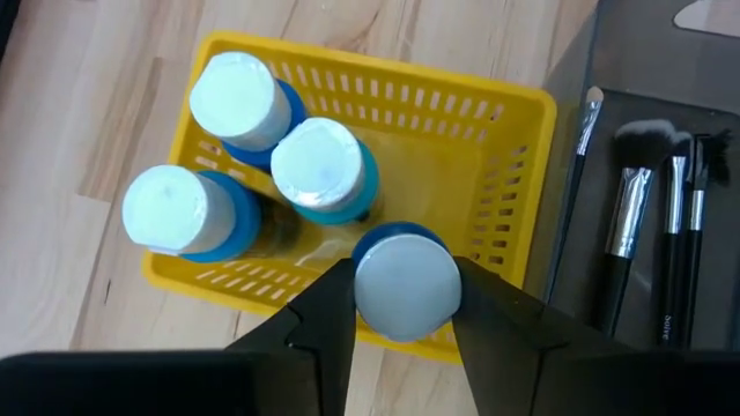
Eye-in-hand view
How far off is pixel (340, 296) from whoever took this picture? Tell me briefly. From where the picture was taken, pixel (340, 296) is about 7.9cm away.
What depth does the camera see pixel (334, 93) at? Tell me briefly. Pixel (334, 93) appears at a camera distance of 18.2cm.
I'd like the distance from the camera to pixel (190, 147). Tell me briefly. Pixel (190, 147) has a depth from the camera of 16.5cm.
